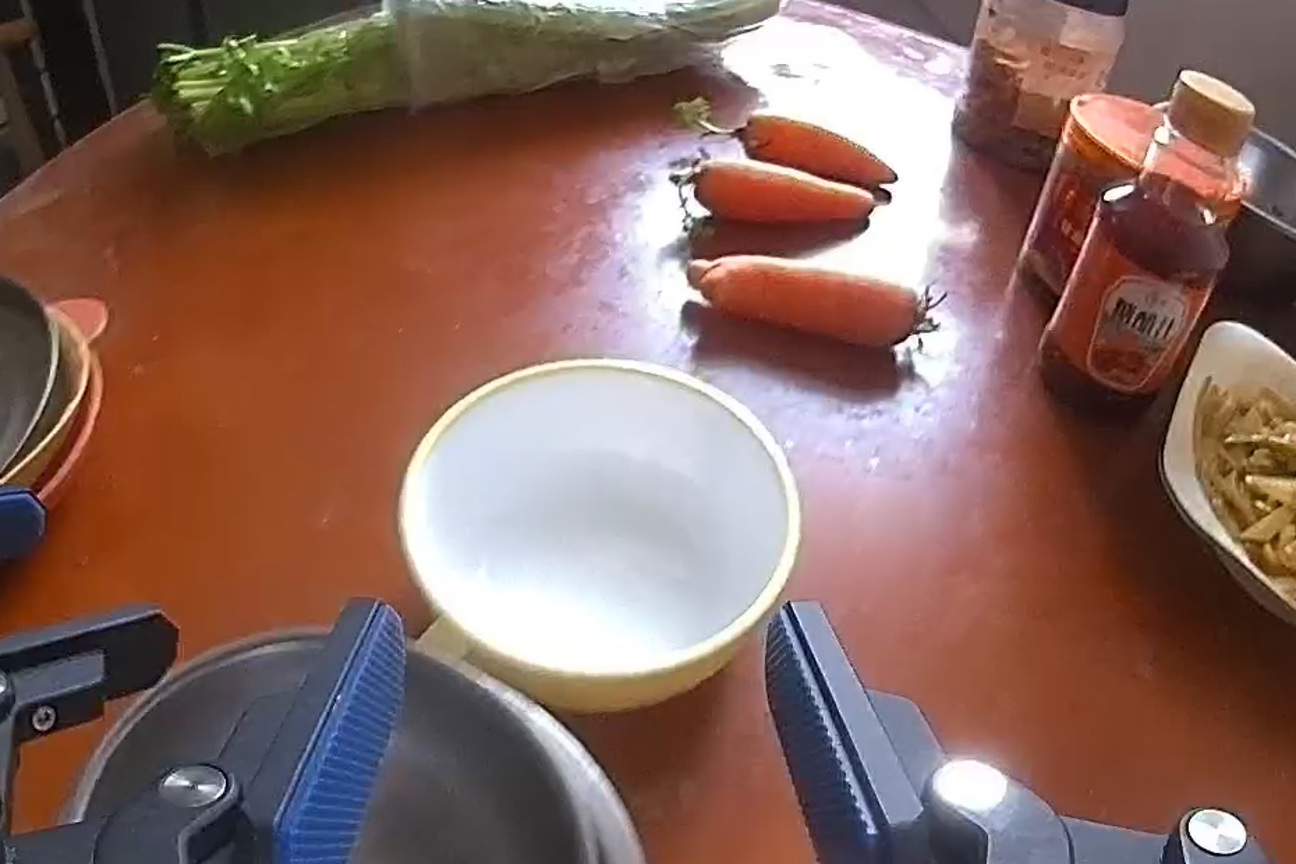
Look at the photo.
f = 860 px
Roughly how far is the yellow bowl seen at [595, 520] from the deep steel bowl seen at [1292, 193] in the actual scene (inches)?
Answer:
20.5 inches.
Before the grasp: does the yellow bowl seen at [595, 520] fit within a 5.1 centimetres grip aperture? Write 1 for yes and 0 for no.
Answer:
0
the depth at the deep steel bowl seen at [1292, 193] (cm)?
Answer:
42.4 centimetres.
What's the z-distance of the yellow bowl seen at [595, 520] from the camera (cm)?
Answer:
28.5 centimetres.
